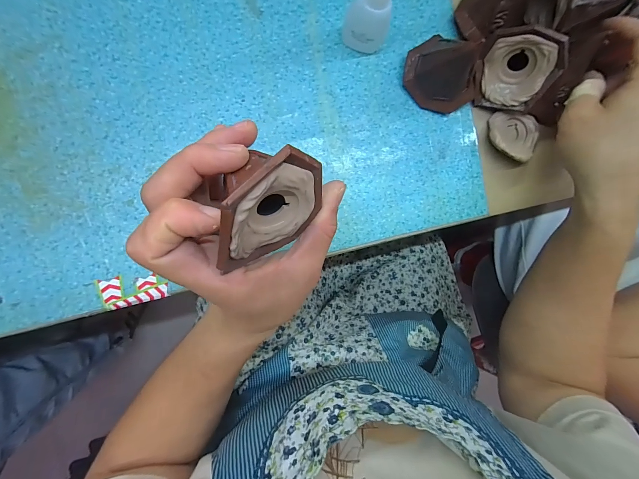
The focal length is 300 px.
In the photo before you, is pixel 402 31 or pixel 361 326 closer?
pixel 402 31

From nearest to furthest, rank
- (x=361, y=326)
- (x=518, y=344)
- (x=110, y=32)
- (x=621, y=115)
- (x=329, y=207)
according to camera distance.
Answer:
(x=329, y=207) → (x=621, y=115) → (x=110, y=32) → (x=518, y=344) → (x=361, y=326)

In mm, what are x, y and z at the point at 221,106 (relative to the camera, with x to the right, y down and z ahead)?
(-83, -113, 252)

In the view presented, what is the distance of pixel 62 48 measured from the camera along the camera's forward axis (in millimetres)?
237

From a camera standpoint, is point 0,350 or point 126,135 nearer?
point 126,135

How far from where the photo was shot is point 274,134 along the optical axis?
25.8cm

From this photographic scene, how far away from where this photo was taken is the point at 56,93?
23.8 cm

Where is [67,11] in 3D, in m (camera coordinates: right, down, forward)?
(-0.201, -0.182, 0.237)

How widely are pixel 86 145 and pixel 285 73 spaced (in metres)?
0.174

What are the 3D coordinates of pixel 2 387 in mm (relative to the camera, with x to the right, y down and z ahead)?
(-515, 241, 484)

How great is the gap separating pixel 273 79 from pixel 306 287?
0.612ft

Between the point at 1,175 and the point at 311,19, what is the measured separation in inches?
11.11

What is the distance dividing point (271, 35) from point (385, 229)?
196 mm

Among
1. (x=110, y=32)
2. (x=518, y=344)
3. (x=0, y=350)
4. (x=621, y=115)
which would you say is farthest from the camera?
(x=0, y=350)

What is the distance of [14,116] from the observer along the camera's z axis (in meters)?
0.234

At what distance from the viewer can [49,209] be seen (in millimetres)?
239

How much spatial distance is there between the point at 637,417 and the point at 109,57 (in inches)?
23.00

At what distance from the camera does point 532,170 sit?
0.944 feet

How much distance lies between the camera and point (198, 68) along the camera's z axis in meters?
0.248

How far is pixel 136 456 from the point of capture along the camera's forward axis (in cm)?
24.3

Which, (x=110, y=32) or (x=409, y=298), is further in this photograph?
(x=409, y=298)

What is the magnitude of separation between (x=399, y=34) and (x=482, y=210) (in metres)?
0.179

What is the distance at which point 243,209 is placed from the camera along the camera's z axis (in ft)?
0.398
